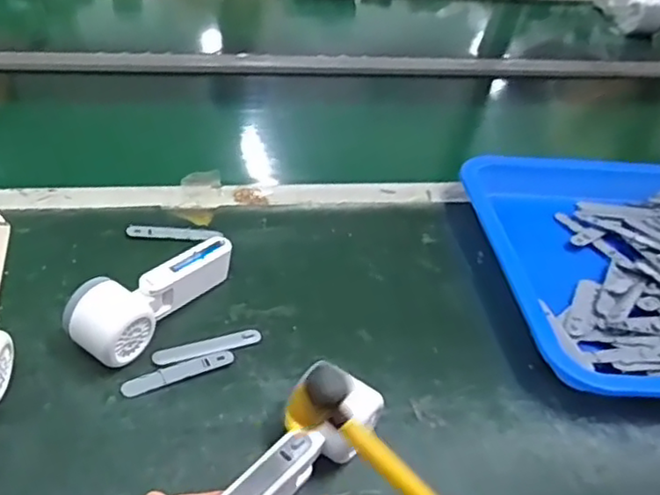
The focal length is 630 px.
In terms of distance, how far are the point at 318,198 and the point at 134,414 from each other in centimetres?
34.9

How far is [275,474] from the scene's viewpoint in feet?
1.313

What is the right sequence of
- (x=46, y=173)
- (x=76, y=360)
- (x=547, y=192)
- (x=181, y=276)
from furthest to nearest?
(x=547, y=192) > (x=46, y=173) > (x=181, y=276) > (x=76, y=360)

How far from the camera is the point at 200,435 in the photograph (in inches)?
17.76

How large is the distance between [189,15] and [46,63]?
3.042 ft

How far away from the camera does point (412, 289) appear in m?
0.633

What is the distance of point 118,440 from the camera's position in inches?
17.13

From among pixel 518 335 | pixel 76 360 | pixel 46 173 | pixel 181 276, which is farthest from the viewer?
pixel 46 173

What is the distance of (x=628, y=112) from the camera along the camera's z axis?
5.307 ft

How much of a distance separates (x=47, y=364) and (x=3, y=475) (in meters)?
0.101

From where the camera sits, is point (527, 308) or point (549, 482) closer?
point (549, 482)

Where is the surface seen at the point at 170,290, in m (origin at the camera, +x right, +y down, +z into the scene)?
(-0.139, 0.037, 0.525)

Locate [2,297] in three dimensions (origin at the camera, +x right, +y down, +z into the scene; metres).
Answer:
(-0.295, 0.044, 0.521)

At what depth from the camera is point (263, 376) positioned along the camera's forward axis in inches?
20.13

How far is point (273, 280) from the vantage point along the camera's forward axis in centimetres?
60.1

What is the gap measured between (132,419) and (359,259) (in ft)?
0.957

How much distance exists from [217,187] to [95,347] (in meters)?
0.285

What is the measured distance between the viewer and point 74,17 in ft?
3.983

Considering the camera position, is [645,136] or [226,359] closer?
[226,359]

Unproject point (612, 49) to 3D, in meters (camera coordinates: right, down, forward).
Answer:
(0.521, -0.372, 1.381)

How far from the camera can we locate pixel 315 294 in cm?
60.4

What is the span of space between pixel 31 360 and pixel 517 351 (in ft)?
1.370

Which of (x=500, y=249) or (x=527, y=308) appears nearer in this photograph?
(x=527, y=308)
